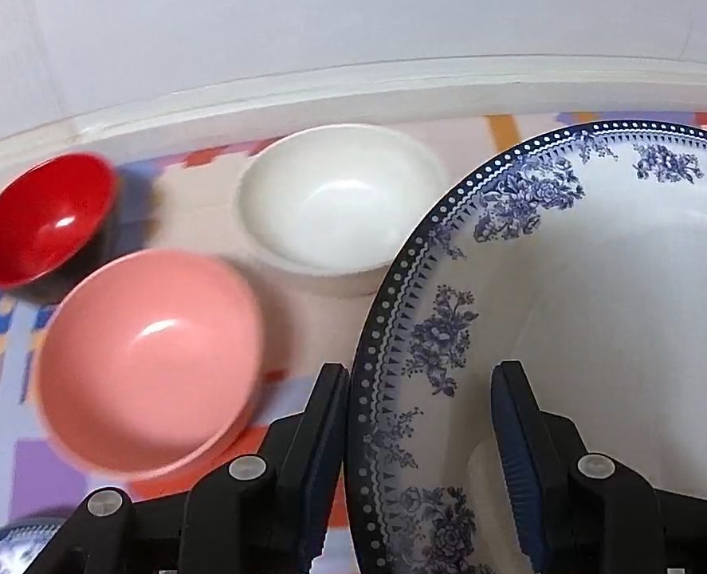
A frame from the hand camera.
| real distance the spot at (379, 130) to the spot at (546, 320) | 21.4cm |
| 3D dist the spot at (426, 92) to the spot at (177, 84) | 20.0cm |
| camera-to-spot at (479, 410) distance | 11.7cm |
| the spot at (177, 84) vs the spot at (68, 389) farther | The spot at (177, 84) |
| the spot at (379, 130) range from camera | 30.9cm |
